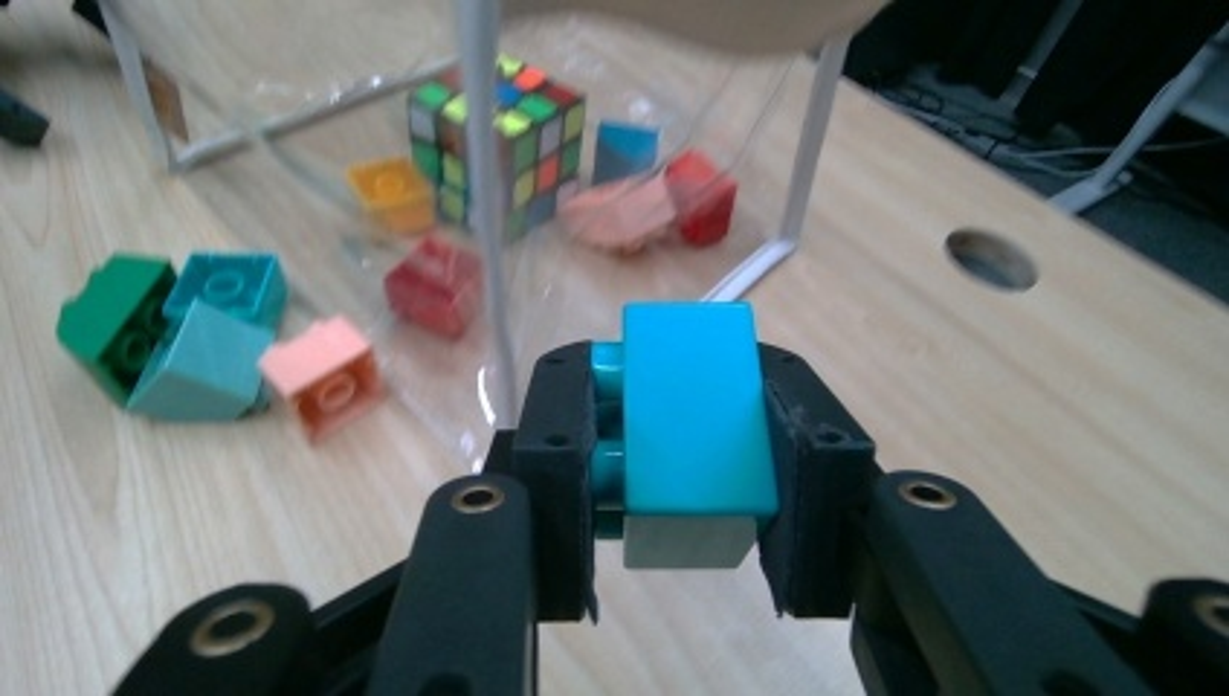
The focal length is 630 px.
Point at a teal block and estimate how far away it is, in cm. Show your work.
Location: (198, 384)
Endpoints: (189, 418), (231, 316)
Apparent size = √((231 - 189)² + (418 - 316)²) = 110 px
True size ≈ 3.7 cm
Depth = focal length · true size / apparent size = 630 · 3.7 / 110 = 21.2 cm
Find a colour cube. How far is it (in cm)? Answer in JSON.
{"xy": [540, 105], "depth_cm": 27.2}
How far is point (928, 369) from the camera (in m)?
0.281
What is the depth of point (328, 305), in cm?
26.3
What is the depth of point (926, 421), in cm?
26.1
